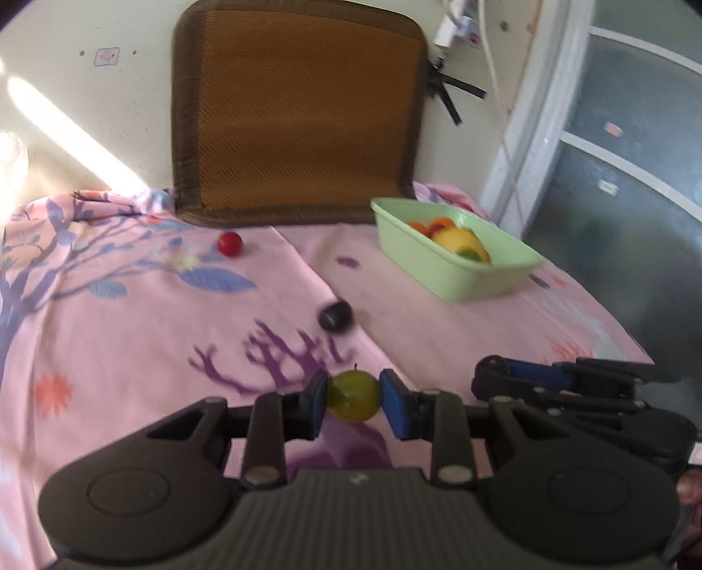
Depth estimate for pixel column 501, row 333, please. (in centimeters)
It's 29.2 cm away.

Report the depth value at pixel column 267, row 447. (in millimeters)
About 68 mm.

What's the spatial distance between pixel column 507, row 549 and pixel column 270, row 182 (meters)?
Approximately 0.474 m.

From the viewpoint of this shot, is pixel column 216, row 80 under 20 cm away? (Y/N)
N.

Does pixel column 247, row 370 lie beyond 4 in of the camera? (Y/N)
Y.

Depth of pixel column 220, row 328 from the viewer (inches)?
Maybe 8.4 in.

